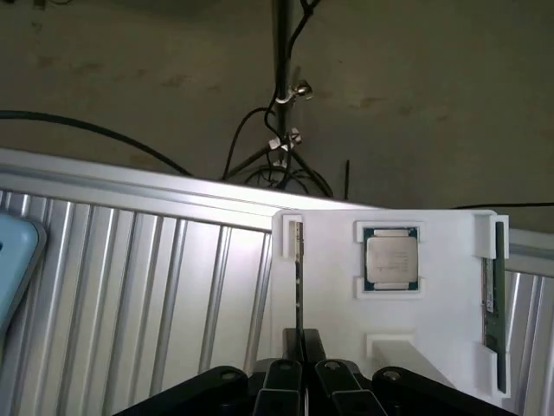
Query: Which is the closer of the two, the white plastic holder @ (433, 329) or the point at (460, 79)?
A) the point at (460, 79)
B) the white plastic holder @ (433, 329)
Result: B) the white plastic holder @ (433, 329)
Query: Which is the closer of the two, the square silver-lidded processor chip @ (390, 260) or the point at (454, 112)?
A) the square silver-lidded processor chip @ (390, 260)
B) the point at (454, 112)
Result: A) the square silver-lidded processor chip @ (390, 260)
Query: Which is the closer of the two, the point at (132, 344) or the point at (307, 150)?
A) the point at (132, 344)
B) the point at (307, 150)
Result: A) the point at (132, 344)
Query: Which is the closer of the two, the point at (37, 60) or the point at (334, 280)?
A) the point at (334, 280)
B) the point at (37, 60)
Result: A) the point at (334, 280)
Query: camera to the point at (351, 183) distance pls
A) 0.41m
B) 0.58m
C) 1.16m
D) 0.82m
Result: C) 1.16m
